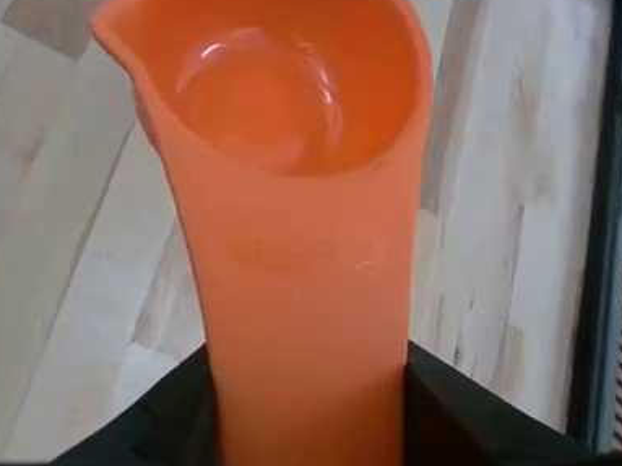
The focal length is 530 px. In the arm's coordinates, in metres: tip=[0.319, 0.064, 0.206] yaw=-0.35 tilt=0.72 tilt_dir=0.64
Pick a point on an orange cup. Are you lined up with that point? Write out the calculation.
Orange cup: pixel (276, 64)
Where the gripper would land if it went straight down: (296, 361)
Gap right in the picture ≈ -0.009 m
Gap up in the picture ≈ 0.062 m
Picture right, in the arm's axes = (cos(yaw), sin(yaw)) = (cos(-0.35), sin(-0.35)) = (0.939, -0.343)
Picture up, in the arm's axes = (-sin(yaw), cos(yaw)) = (0.343, 0.939)
Move = gap right * picture right + gap up * picture up = -0.009 * (0.939, -0.343) + 0.062 * (0.343, 0.939) = (0.013, 0.061) m
Target = tip + move = (0.319, 0.064) + (0.013, 0.061) = (0.332, 0.125) m
Distance to move = sqrt(0.013^2 + 0.061^2) = 0.062 m
Lined up (within 0.02 m)? 0.062 >= 0.02, so no
